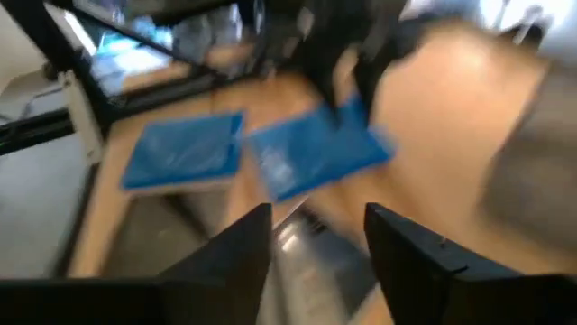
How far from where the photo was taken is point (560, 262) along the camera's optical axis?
242 millimetres

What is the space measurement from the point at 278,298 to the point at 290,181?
5.17 inches

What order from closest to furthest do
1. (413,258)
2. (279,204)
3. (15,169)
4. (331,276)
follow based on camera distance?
(413,258), (331,276), (279,204), (15,169)

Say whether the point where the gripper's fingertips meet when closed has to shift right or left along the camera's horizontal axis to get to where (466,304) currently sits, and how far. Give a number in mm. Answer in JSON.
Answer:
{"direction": "right", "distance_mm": 21}

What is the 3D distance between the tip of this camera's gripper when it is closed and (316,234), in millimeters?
205

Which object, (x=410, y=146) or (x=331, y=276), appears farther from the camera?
(x=410, y=146)

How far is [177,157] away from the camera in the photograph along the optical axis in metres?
0.403

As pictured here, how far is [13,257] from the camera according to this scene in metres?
0.373

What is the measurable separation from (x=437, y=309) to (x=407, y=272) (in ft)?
0.040

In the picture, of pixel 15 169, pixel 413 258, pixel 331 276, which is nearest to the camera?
pixel 413 258

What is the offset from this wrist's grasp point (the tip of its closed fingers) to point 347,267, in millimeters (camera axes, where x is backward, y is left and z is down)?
(-166, -44, 80)

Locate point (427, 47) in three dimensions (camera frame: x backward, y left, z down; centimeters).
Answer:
(-48.1, -22.8, -19.2)

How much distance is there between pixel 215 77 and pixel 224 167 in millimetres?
219

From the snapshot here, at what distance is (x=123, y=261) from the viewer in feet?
1.082

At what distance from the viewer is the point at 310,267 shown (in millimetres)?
284

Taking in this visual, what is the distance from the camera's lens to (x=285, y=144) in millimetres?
390

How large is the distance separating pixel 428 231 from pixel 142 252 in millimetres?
336

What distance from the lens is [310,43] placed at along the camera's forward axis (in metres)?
0.270

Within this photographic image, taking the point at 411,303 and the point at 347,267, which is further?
the point at 347,267

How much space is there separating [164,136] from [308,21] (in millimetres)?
289

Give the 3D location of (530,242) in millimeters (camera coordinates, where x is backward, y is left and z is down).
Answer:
(-257, -214, 70)

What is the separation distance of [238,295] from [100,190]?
17.31 inches

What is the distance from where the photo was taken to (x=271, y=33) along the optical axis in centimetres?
25.7

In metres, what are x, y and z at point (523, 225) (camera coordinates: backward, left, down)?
(-0.268, -0.216, 0.058)

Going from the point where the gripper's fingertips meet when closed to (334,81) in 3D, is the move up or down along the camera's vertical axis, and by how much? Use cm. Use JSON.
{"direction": "up", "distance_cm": 9.8}

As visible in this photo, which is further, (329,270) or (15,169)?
(15,169)

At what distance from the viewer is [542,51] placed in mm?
415
